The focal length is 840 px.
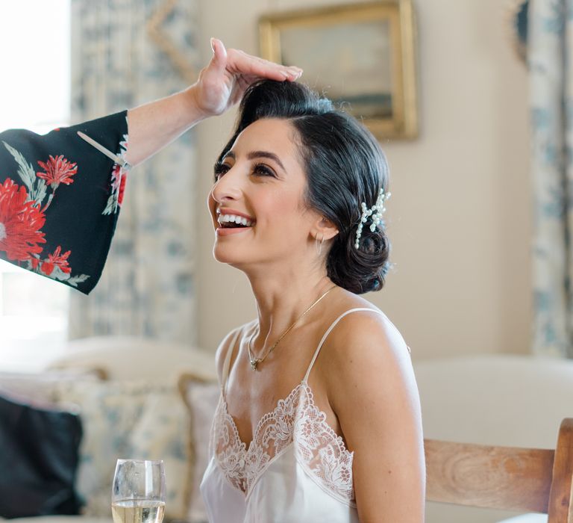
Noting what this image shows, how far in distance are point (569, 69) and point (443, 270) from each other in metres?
0.87

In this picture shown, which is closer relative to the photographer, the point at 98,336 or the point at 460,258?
the point at 460,258

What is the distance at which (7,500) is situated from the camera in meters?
2.91

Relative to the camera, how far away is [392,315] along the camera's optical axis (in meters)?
3.34

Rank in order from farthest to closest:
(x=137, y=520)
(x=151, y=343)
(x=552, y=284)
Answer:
(x=151, y=343) > (x=552, y=284) > (x=137, y=520)

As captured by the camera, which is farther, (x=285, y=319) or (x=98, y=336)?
(x=98, y=336)

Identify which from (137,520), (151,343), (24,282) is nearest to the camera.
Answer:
(137,520)

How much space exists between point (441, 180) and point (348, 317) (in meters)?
1.89

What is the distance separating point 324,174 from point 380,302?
181 centimetres

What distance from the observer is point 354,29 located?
3.38 m

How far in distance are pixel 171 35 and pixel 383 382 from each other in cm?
272

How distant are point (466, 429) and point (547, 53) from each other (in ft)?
4.36

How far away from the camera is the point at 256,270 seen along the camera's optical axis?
1.61 metres

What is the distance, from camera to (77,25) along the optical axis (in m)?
3.93

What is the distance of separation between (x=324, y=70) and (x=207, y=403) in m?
1.42

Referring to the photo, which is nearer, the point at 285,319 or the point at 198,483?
the point at 285,319

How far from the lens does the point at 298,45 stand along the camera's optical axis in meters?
3.48

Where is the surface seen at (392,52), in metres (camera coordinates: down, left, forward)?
(-0.82, -0.42, 3.32)

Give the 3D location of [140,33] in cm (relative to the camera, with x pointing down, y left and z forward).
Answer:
(-103, 66, 381)

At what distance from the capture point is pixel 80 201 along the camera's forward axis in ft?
5.60

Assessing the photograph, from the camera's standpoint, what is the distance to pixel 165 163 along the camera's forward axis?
12.4ft

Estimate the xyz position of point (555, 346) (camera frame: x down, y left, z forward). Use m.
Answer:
(0.29, -0.92, 2.90)

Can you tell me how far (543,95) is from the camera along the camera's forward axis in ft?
9.64
